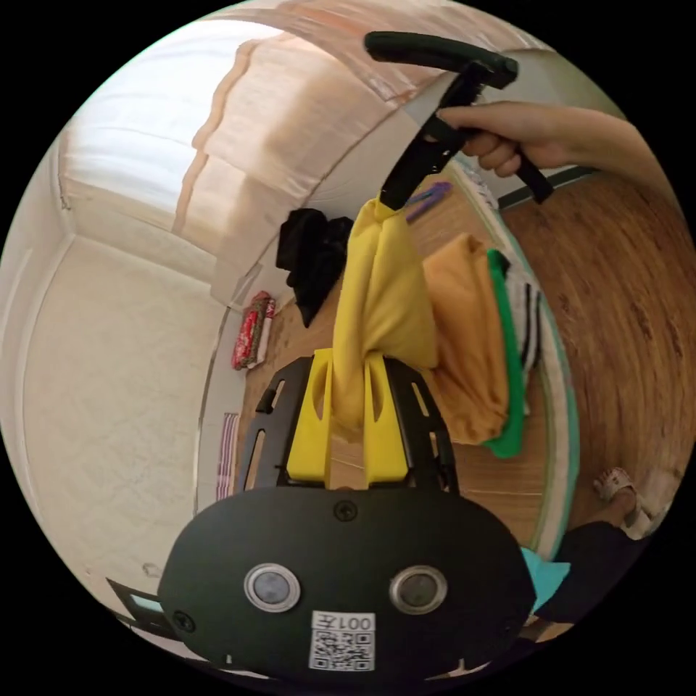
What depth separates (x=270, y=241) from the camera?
105.9 cm

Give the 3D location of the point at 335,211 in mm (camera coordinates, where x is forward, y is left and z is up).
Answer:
(836, 82, 677)

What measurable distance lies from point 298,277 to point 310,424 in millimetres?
925

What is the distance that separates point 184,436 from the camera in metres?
1.364

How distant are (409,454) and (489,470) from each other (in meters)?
0.335

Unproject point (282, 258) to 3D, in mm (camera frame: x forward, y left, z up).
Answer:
(909, 345, 468)

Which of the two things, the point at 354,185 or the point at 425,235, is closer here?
the point at 425,235

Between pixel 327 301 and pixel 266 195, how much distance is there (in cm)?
63.6

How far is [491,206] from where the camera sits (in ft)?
1.137

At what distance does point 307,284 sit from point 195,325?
143.9cm

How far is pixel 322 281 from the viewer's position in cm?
87.1

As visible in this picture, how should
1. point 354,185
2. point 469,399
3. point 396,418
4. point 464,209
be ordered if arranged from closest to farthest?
point 396,418 → point 469,399 → point 464,209 → point 354,185

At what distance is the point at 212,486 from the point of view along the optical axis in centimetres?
139.2

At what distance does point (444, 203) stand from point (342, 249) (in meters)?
0.464

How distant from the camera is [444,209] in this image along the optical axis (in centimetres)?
45.3

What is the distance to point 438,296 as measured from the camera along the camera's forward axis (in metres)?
0.249

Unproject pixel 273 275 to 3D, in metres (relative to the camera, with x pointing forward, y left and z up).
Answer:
(1.341, 0.565, 0.556)

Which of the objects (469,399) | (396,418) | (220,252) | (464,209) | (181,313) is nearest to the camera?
(396,418)

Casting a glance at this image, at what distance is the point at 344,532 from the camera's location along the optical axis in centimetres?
4.0

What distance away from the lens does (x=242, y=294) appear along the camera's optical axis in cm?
160.4

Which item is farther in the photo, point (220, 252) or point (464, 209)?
point (220, 252)

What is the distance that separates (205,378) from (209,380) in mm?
46

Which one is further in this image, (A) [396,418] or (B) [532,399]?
(B) [532,399]
